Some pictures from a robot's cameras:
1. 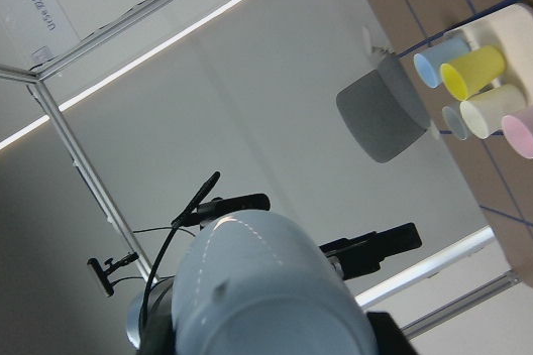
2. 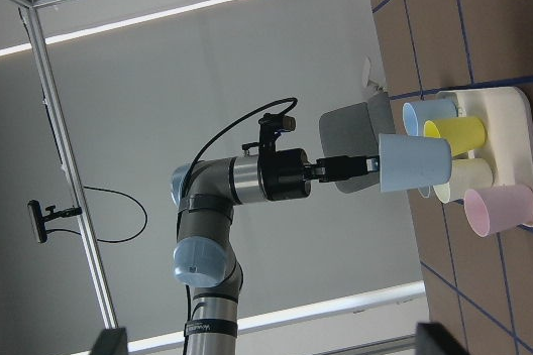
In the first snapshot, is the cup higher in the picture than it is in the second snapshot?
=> Yes.
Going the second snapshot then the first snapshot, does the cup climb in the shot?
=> Yes.
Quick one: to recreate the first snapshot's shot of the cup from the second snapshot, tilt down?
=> Yes.
